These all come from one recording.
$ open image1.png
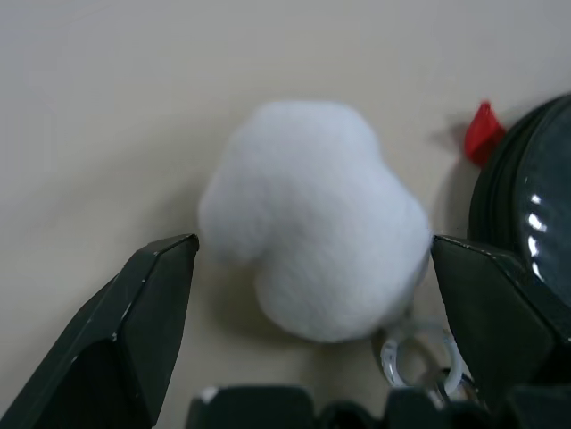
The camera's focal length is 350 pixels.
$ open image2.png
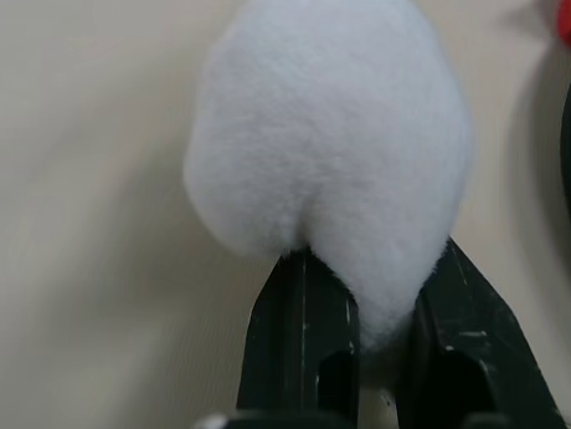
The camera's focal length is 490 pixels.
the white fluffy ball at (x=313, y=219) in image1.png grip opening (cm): 4.4
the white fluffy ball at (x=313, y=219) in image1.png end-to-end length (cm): 6.4
